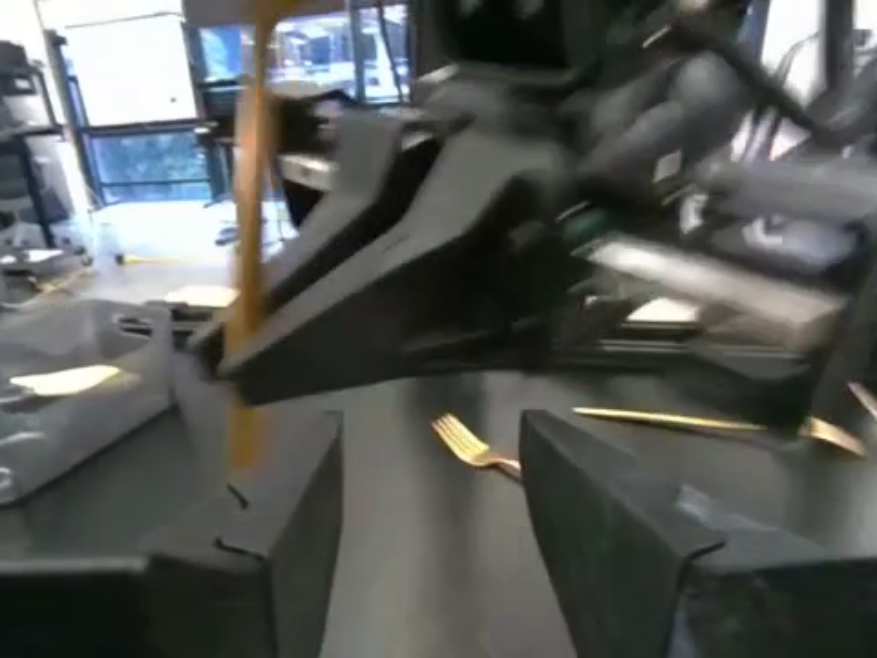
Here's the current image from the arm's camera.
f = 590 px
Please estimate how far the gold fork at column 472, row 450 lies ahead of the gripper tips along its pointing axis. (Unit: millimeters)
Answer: approx. 274 millimeters
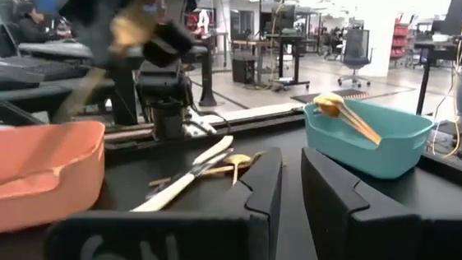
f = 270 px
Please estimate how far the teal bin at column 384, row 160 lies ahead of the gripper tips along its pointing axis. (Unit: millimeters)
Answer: approx. 251 millimeters
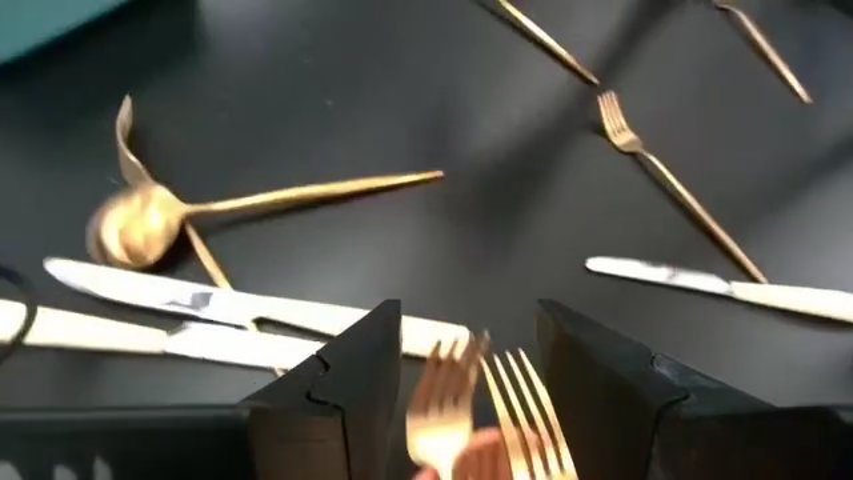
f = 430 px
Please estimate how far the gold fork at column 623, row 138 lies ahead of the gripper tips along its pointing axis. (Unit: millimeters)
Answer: approx. 258 millimeters
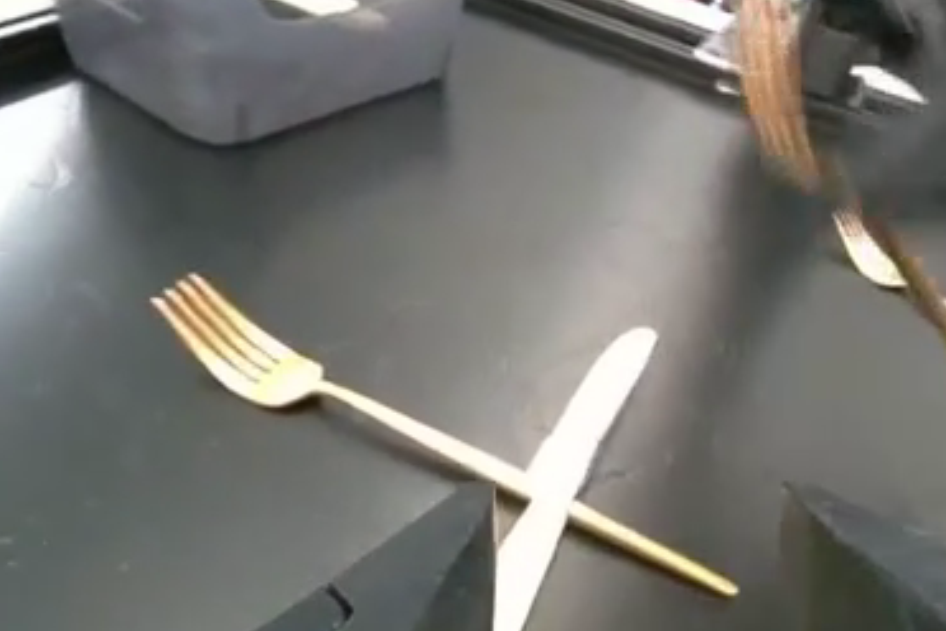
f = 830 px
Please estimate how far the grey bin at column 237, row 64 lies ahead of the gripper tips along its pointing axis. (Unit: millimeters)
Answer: approx. 299 millimeters
